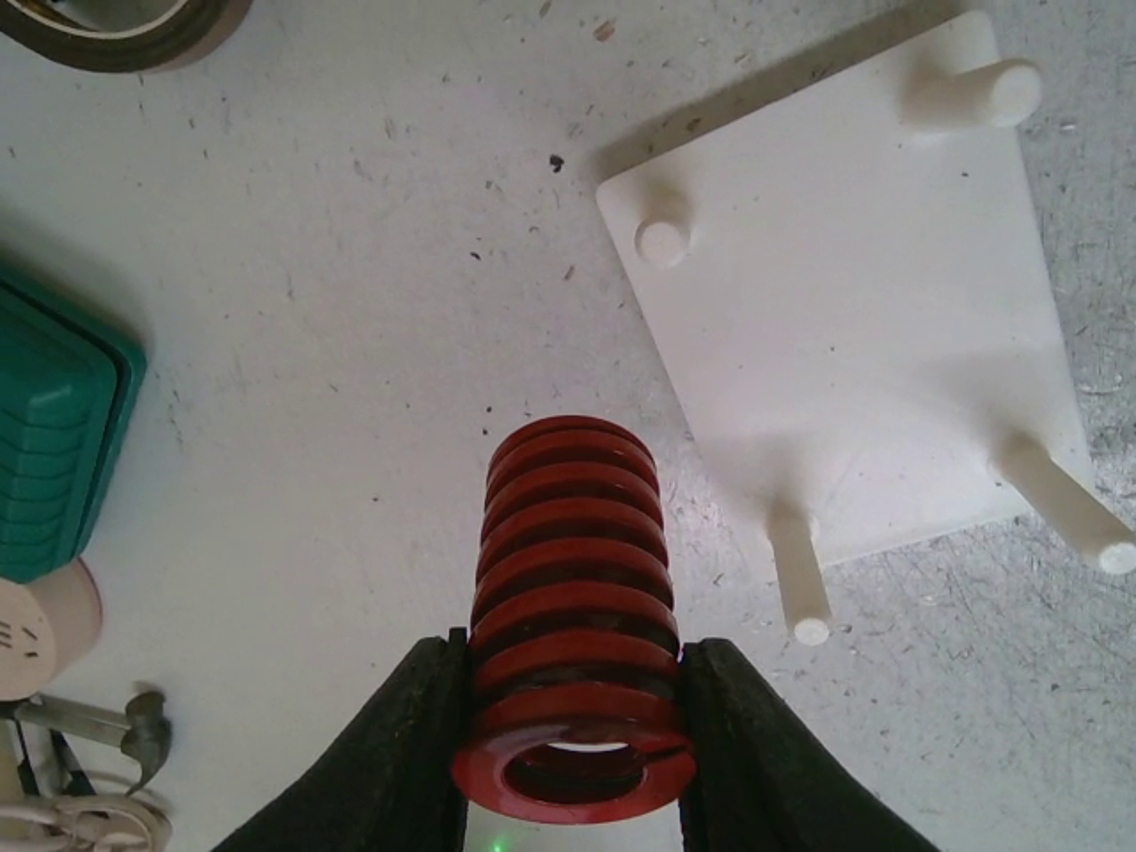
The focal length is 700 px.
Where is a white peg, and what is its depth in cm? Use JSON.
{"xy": [1071, 510], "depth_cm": 19.5}
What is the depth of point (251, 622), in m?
0.338
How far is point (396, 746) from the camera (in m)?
0.062
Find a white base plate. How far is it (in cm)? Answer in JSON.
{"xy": [854, 323], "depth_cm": 22.5}
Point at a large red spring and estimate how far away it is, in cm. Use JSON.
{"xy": [577, 741], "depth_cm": 7.9}
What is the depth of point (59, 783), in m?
0.407
